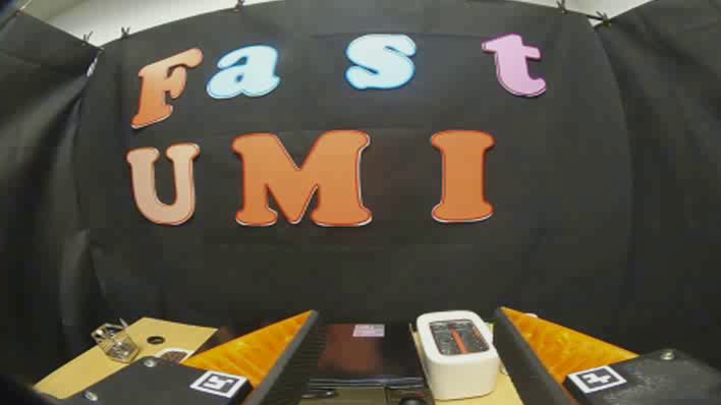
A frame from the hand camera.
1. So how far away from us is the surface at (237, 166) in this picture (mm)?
866 millimeters
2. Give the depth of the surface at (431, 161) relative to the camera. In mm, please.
825 millimeters
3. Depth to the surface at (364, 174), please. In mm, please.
840 millimeters
